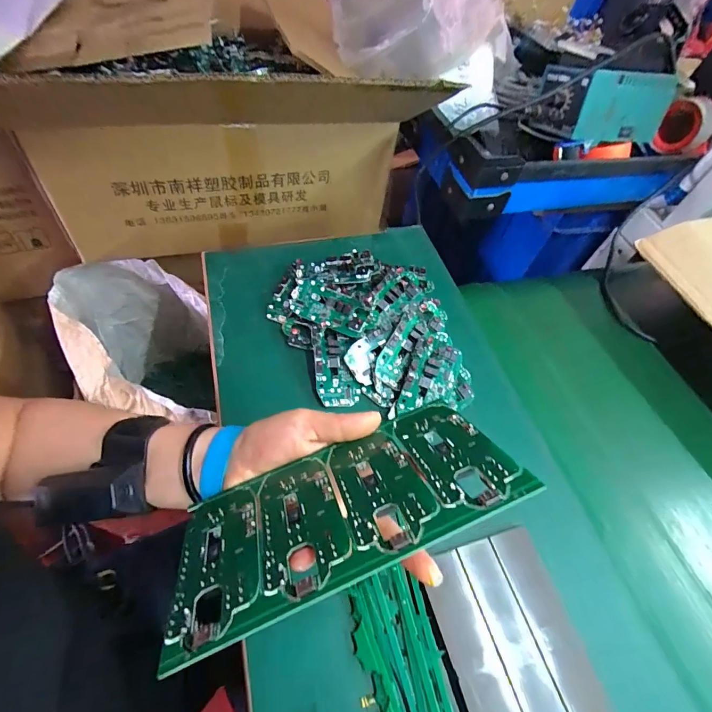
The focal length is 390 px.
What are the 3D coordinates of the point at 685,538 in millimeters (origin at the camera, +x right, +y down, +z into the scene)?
(303, 168, 363)

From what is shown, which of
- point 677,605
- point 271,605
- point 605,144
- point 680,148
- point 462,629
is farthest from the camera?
point 680,148

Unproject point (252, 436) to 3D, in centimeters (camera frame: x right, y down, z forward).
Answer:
(-7.3, 5.7, 27.1)

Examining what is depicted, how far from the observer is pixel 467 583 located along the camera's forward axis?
301 millimetres

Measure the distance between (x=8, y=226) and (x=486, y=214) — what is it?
0.742m

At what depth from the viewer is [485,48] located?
1.882 feet

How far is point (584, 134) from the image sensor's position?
56.3 centimetres

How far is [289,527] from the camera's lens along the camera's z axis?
0.215 meters

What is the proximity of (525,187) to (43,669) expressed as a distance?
2.224ft

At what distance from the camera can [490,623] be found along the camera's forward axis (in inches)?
11.31

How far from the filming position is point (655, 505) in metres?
0.384

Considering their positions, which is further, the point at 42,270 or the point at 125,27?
the point at 42,270

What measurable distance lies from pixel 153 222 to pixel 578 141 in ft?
2.052

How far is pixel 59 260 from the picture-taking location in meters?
0.673

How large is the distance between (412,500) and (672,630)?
0.296 m

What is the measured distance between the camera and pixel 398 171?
126.0cm

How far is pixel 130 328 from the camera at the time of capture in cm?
75.5

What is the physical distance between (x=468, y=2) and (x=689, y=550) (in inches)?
27.69

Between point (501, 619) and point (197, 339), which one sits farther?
point (197, 339)

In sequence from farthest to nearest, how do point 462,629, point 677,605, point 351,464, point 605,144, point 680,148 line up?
point 680,148 → point 605,144 → point 677,605 → point 462,629 → point 351,464

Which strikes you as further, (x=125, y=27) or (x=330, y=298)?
(x=125, y=27)

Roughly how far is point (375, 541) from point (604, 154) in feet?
2.140

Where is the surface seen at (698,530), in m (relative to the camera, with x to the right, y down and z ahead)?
(0.319, 0.163, 0.369)
